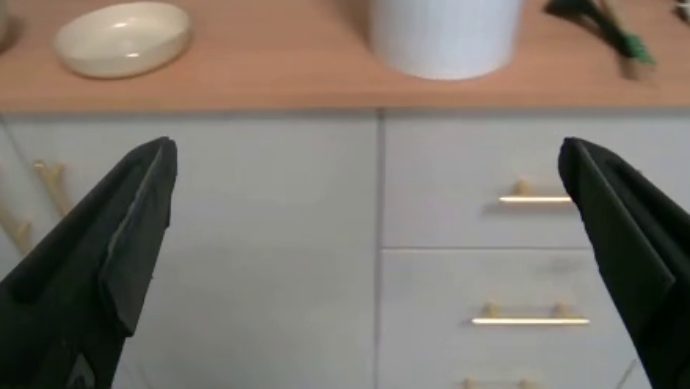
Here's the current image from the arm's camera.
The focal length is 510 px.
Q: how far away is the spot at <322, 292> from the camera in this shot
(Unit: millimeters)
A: Approximately 725 millimeters
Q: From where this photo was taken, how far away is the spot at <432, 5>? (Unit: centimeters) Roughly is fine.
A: Approximately 42 centimeters
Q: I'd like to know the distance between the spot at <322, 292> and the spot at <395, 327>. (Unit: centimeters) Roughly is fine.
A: Approximately 14 centimeters
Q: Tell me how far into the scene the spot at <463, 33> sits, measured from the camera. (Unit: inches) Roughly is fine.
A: Approximately 17 inches
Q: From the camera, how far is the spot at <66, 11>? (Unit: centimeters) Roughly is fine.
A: Approximately 58 centimeters
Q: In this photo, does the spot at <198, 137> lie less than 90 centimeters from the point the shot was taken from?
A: Yep
